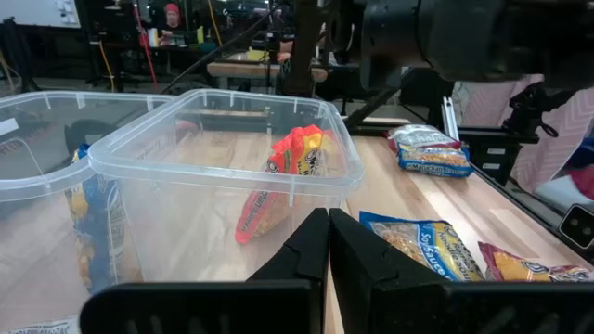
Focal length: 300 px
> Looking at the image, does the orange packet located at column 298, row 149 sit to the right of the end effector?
no
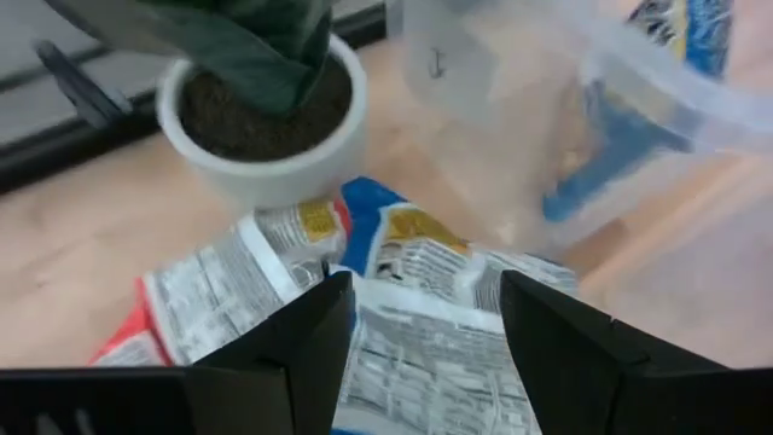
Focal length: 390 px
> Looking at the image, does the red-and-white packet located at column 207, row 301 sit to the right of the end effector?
no
